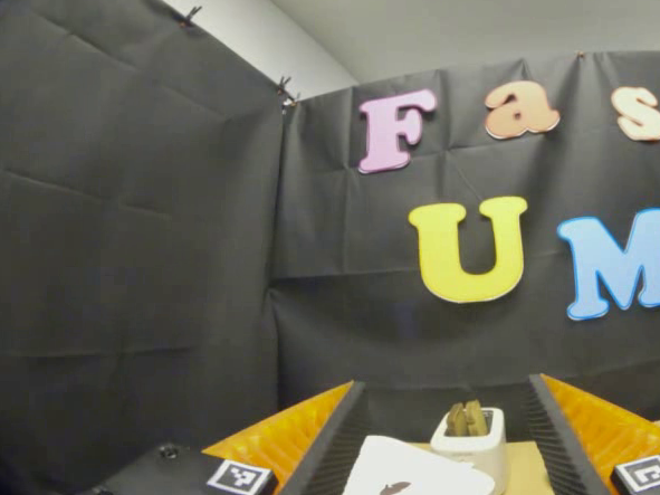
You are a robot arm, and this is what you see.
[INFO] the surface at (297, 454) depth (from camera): 10.7 centimetres.
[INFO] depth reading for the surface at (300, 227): 133.4 centimetres.
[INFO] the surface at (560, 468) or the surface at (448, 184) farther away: The surface at (448, 184).
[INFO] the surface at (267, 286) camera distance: 131.5 centimetres.
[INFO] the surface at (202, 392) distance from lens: 96.8 centimetres.
